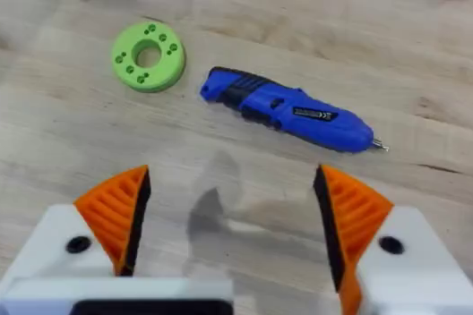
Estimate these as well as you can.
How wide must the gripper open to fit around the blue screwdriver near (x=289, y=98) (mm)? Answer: about 51 millimeters
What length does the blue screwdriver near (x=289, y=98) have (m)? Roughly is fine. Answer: about 0.23 meters
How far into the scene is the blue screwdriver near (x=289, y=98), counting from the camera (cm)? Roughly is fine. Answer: about 37 centimeters
